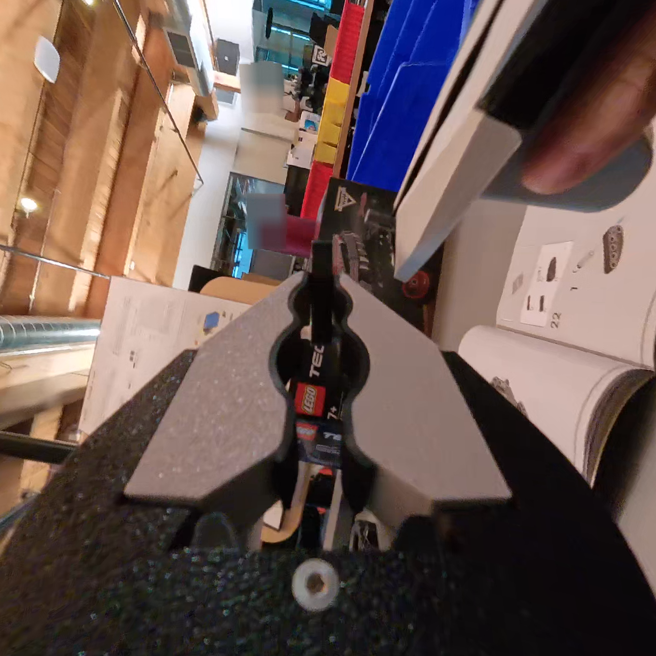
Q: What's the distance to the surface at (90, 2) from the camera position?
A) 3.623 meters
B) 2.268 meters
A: A
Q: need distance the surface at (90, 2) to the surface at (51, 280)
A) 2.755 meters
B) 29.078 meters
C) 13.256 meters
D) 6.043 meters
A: A
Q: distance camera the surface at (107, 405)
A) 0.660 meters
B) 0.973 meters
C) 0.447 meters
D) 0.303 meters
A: A
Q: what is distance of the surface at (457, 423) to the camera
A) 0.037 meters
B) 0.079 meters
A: B
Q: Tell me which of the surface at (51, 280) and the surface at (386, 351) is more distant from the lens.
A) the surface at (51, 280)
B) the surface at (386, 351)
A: A
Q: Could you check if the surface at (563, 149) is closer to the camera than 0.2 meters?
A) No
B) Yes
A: B
